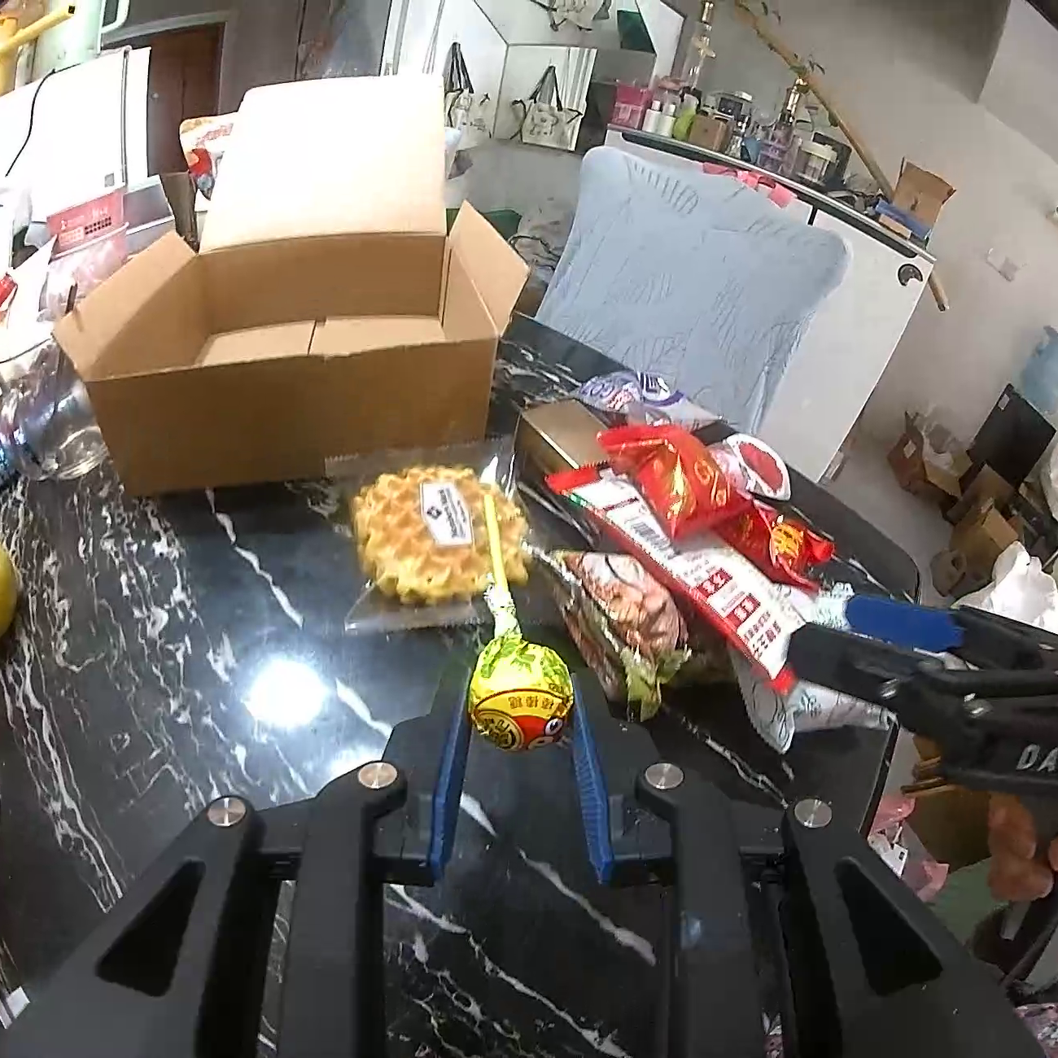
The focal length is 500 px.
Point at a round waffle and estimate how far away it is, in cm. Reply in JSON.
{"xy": [401, 556], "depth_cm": 21.2}
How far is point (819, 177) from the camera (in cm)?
104.8
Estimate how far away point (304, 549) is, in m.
0.241
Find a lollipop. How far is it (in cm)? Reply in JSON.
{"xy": [518, 692], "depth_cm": 10.4}
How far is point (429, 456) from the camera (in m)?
0.269
